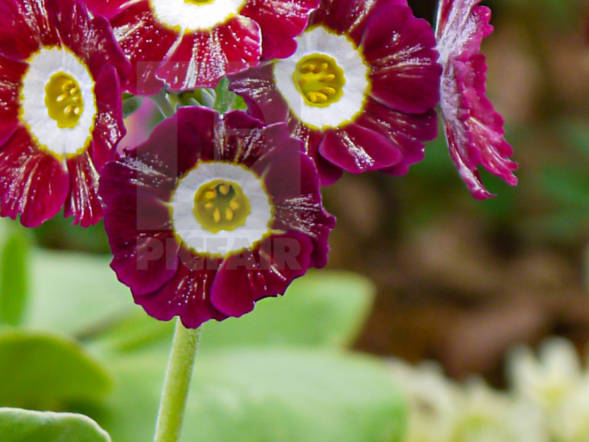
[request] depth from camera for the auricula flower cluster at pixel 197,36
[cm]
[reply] Its depth is about 13.7 cm.
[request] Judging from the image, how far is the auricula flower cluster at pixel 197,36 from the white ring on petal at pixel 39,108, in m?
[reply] Roughly 0.019 m in a straight line.
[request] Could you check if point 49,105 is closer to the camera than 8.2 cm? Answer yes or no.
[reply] no
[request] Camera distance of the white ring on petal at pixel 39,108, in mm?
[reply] Looks like 144 mm.
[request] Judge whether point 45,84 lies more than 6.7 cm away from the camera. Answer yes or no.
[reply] yes
